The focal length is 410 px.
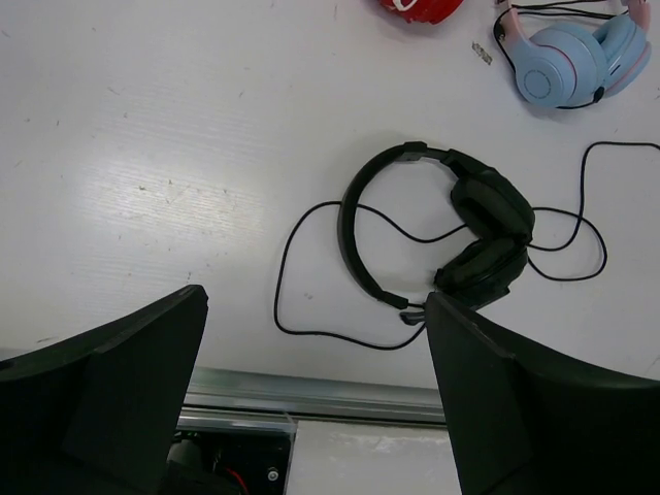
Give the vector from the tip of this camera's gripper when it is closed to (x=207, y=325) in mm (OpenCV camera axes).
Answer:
(-113, 56, 245)

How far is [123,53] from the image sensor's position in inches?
14.60

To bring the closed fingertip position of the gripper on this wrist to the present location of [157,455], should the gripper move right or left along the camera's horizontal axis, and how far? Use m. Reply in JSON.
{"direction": "left", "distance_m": 0.041}

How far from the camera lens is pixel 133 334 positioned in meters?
0.096

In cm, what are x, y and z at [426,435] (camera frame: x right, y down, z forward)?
(10.6, 20.3, 44.4)

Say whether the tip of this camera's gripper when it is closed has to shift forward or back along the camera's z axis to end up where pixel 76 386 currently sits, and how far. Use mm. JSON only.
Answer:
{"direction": "back", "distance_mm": 74}

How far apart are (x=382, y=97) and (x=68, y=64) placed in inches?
11.78

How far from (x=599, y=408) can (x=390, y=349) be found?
395 mm

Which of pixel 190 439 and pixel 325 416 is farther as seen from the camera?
pixel 325 416

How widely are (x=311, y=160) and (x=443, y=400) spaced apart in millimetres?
326

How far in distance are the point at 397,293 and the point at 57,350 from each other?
0.376 meters

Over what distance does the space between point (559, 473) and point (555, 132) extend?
0.509 m

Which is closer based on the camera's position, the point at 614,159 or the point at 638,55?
the point at 638,55

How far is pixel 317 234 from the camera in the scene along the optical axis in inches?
16.43

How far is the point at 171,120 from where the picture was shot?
1.254 ft

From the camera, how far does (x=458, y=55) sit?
45.1 cm

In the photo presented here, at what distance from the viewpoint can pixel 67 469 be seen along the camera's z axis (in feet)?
0.246

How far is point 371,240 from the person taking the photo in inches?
16.96

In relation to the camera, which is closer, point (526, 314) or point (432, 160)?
point (432, 160)

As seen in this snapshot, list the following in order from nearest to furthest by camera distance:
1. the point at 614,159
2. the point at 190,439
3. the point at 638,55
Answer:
1. the point at 190,439
2. the point at 638,55
3. the point at 614,159

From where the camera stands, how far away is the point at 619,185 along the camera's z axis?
506 millimetres

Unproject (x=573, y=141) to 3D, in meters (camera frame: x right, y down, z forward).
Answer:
(0.297, -0.133, 0.489)

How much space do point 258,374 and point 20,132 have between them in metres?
0.309

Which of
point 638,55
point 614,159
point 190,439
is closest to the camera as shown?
point 190,439

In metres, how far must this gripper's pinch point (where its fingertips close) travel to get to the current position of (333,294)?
0.275

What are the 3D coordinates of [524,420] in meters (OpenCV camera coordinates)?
(0.035, 0.030, 0.072)

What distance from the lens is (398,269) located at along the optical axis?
439mm
